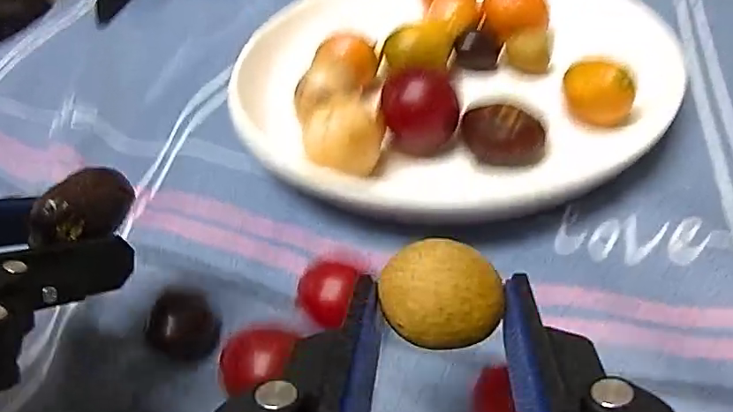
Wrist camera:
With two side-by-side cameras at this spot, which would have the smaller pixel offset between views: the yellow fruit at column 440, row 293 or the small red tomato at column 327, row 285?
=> The small red tomato
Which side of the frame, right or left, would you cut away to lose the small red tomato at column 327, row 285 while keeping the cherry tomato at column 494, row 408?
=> Left
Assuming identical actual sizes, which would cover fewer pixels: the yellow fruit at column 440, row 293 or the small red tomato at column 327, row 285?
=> The small red tomato
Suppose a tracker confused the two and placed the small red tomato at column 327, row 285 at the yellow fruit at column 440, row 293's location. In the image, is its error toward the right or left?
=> Right
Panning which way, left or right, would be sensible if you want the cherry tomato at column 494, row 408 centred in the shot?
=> Right
